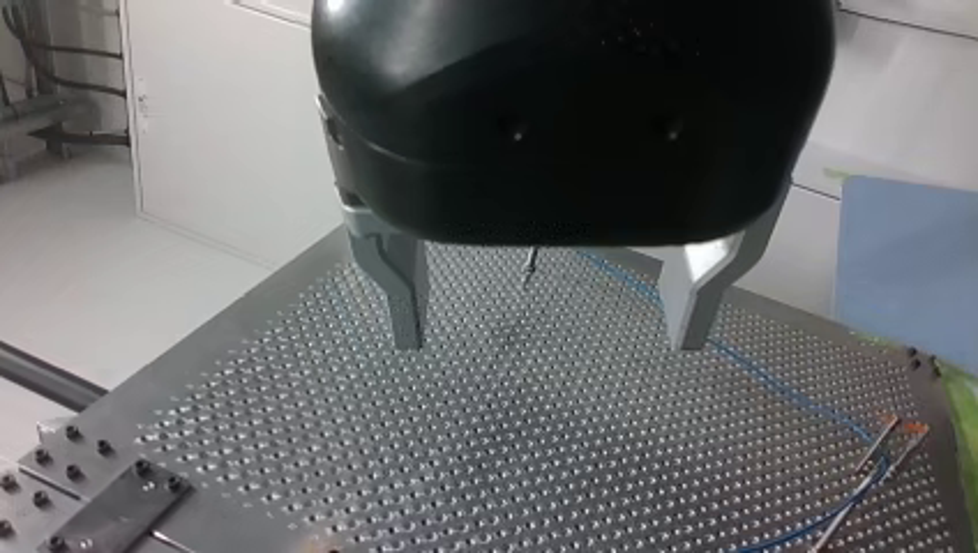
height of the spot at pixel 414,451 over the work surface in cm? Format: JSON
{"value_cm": 0.0}
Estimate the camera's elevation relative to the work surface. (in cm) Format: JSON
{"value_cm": 47.6}
